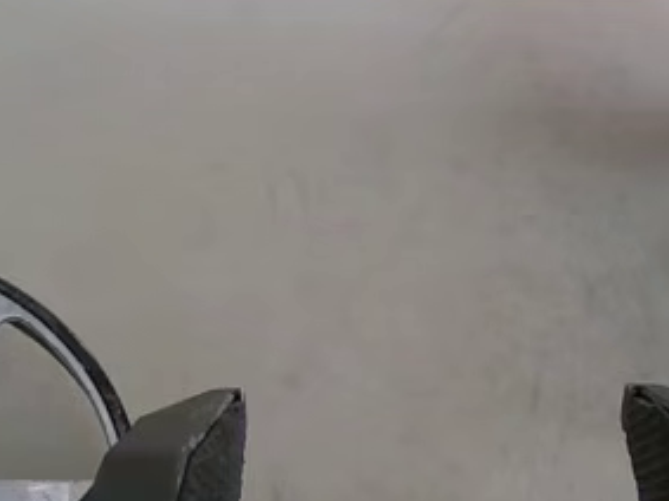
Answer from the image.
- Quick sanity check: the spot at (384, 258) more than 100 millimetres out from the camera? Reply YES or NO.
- YES
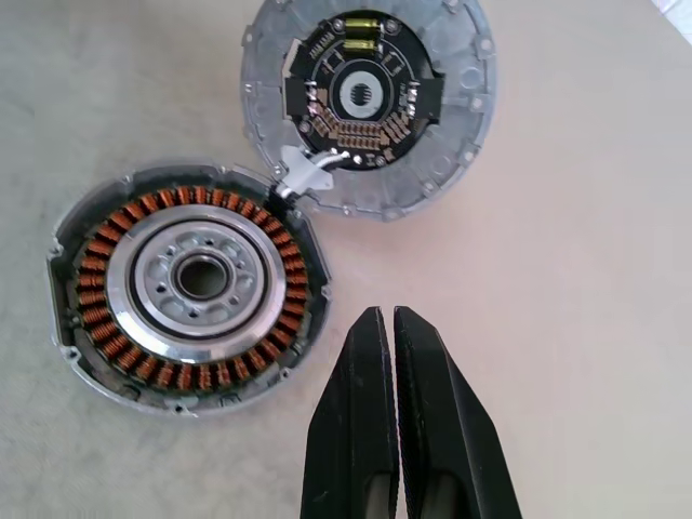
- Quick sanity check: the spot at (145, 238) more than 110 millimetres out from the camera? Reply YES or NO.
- YES
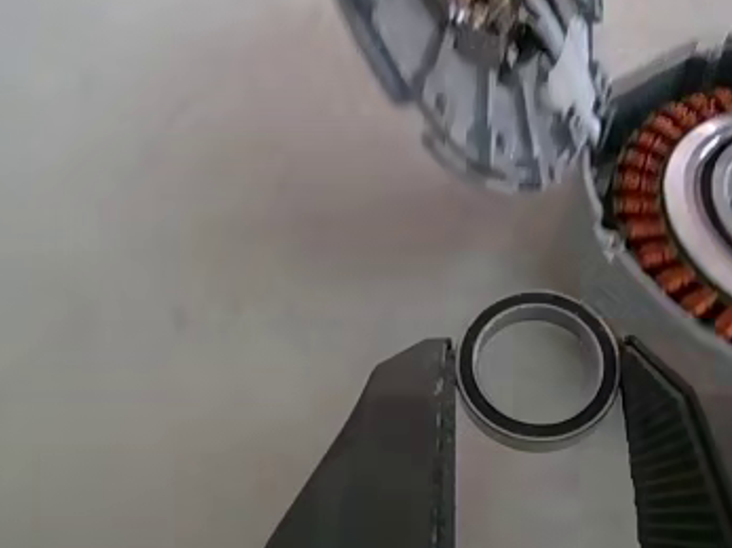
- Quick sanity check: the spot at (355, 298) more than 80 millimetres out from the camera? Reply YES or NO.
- YES
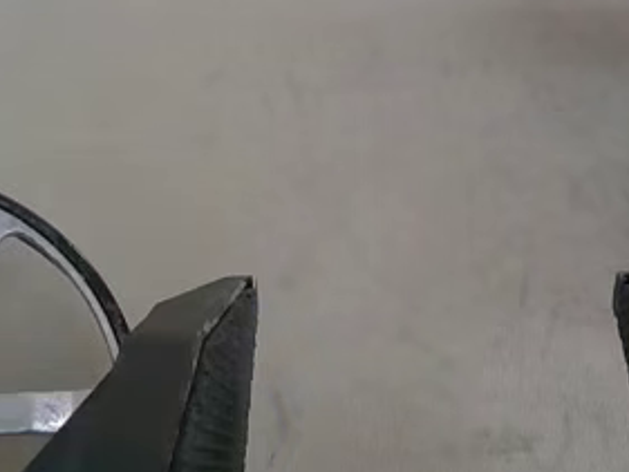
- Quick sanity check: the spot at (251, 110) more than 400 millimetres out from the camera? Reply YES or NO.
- NO
